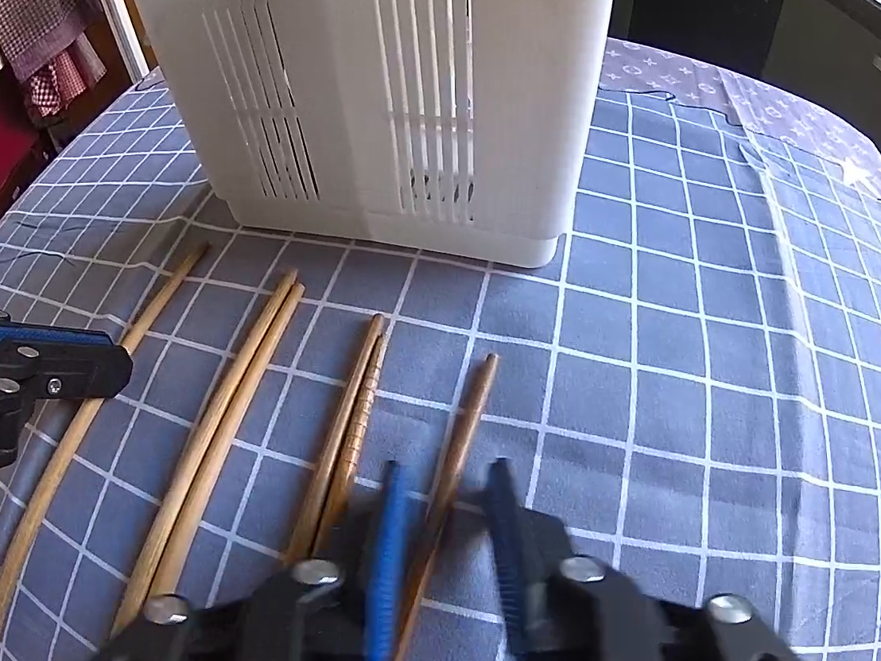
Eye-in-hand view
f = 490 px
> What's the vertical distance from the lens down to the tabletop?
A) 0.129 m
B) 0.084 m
A)
